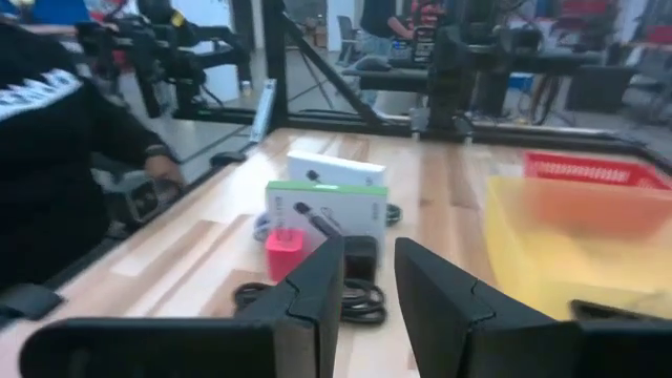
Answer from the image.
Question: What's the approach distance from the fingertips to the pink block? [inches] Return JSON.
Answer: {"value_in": 7}

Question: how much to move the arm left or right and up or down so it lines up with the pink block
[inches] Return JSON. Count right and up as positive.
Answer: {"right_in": -2, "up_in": -4}

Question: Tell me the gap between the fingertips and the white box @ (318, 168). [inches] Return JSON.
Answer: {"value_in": 11}

